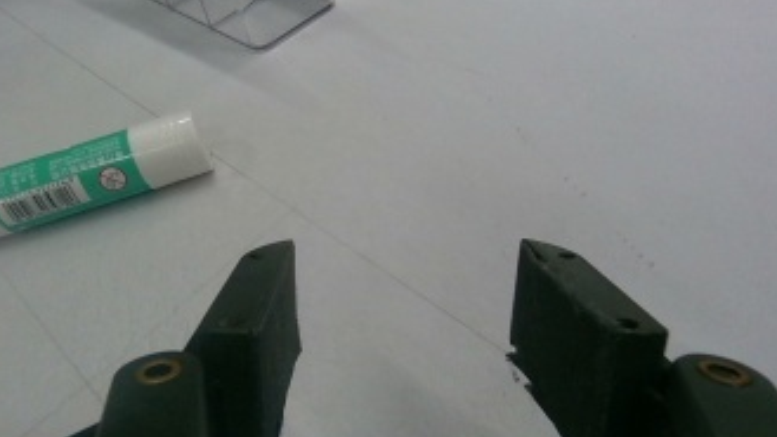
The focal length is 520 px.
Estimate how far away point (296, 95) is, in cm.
24.1
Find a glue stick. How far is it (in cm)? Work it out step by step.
Position in the image: (46, 187)
Endpoints: (66, 149), (84, 208)
Span in pixels = √((84 - 66)² + (208 - 149)²) = 62 px
True span ≈ 2.3 cm
Distance from the camera = focal length · true span / span in pixels = 520 · 2.3 / 62 = 19.3 cm
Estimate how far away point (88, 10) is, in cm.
31.6
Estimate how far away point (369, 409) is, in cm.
15.0
